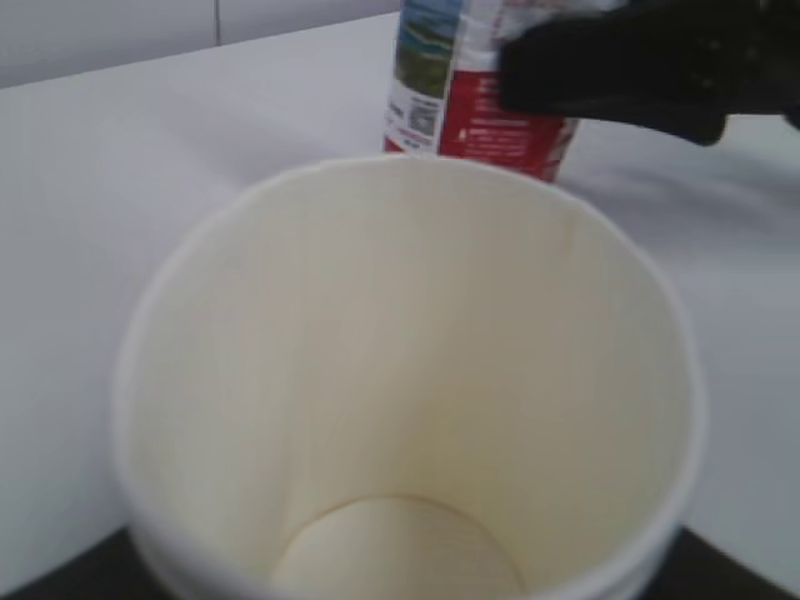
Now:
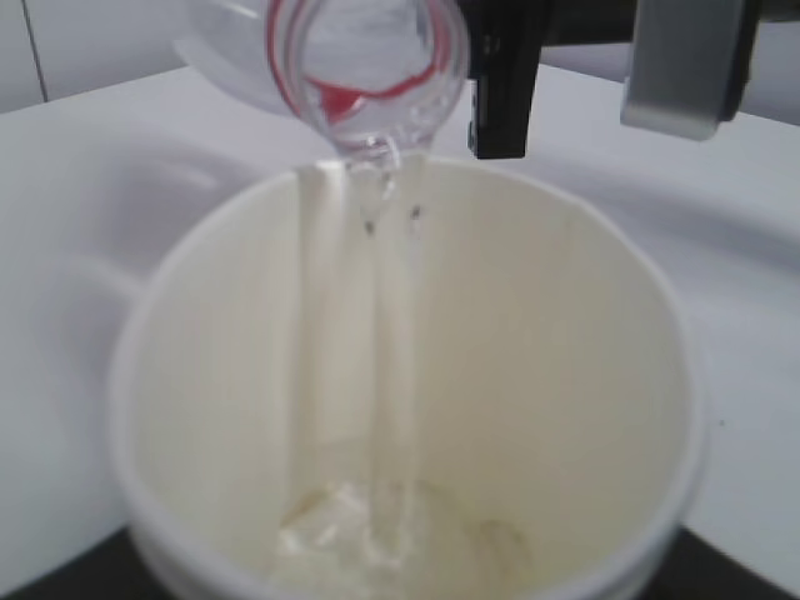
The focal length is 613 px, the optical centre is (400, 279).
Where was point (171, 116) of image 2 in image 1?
[328, 67]
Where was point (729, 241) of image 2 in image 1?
out of view
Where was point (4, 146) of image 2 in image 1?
[190, 81]
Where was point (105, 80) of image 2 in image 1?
[264, 30]
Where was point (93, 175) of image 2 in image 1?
[269, 112]
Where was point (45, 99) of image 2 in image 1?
[218, 43]
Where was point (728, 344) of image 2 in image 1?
out of view
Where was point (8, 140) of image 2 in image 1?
[192, 76]
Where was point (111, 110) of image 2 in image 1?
[275, 57]
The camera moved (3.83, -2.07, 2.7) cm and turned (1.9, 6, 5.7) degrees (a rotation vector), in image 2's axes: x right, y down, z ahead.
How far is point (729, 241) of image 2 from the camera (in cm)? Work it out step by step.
In image 1: out of view, so can't triangulate
Depth by eye ≈ 32.8 cm
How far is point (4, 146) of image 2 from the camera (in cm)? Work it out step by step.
In image 1: (190, 81)
Lens distortion: small
With the camera's turn undone = (190, 81) rotated by (-1.9, -6, -5.7) degrees = (99, 121)
Shift in x = 99 - 4 = 95 px
Pixels from centre = 99 - 400 = -301 px
Depth = (focal length * move right - pixels from centre * move ahead) / shift = (613 * 3.83 - (-301) * 2.7) / 95 = (2347.79 - (-812.7)) / 95 = 3160.49 / 95 = 33.3 cm
